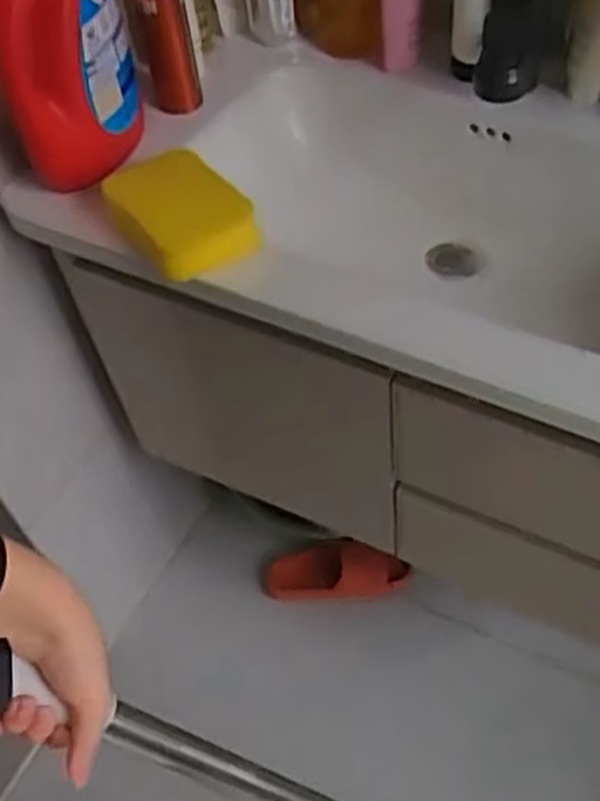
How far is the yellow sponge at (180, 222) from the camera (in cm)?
75.3
